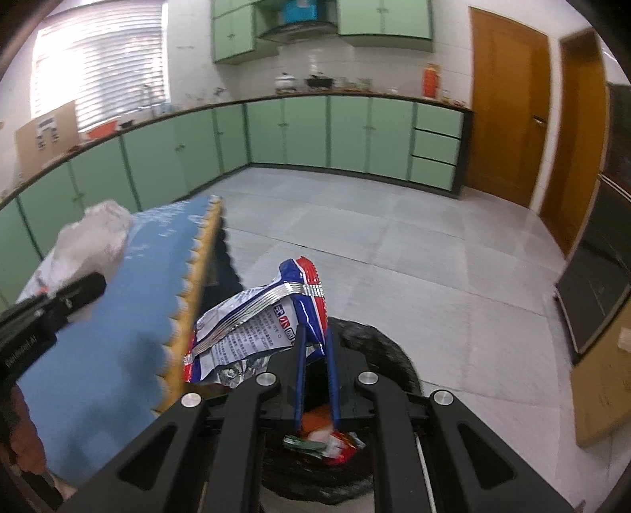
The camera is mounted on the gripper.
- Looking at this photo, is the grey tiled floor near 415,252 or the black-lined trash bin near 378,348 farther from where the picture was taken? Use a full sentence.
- Of the grey tiled floor near 415,252 and the black-lined trash bin near 378,348, the one sitting further away is the grey tiled floor.
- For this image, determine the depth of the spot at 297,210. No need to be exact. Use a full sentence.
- The spot at 297,210 appears at a camera distance of 161 centimeters.
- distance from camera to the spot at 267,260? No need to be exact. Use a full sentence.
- The spot at 267,260 is at a depth of 117 centimeters.
